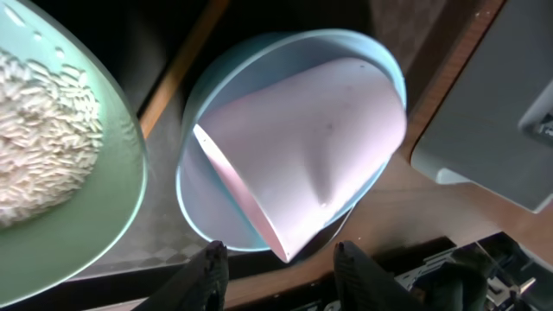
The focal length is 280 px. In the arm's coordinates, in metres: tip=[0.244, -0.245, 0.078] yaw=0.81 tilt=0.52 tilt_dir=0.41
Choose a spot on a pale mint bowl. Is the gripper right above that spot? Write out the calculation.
Pale mint bowl: pixel (54, 244)
Spot straight below the gripper: (205, 135)
Gap right in the image ~ -0.074 m
Gap up in the image ~ -0.014 m
Image right, in the arm's axes = (cos(yaw), sin(yaw)) = (cos(0.81), sin(0.81)) = (0.689, 0.724)
Image up, in the arm's axes = (-sin(yaw), cos(yaw)) = (-0.724, 0.689)
Move = gap right * image right + gap up * image up = -0.074 * (0.689, 0.724) + (-0.014) * (-0.724, 0.689) = (-0.041, -0.063) m
Target = tip + move = (0.244, -0.245) + (-0.041, -0.063) = (0.203, -0.308) m
Length of the move = sqrt((-0.041)**2 + (-0.063)**2) = 0.075 m
Lined up (within 0.02 m)? 0.075 >= 0.02, so no
